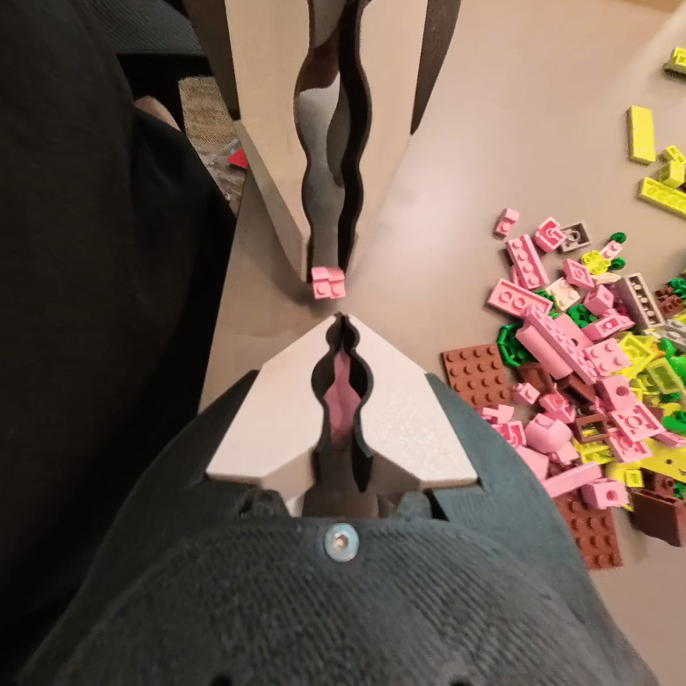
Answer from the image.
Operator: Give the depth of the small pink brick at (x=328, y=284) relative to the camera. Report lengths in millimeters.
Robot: 138 mm
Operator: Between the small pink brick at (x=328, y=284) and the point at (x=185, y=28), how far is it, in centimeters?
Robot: 27.7 cm
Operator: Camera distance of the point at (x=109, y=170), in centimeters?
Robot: 11.5 cm
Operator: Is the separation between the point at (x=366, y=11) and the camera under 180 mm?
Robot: yes
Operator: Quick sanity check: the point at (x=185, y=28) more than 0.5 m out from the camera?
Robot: no
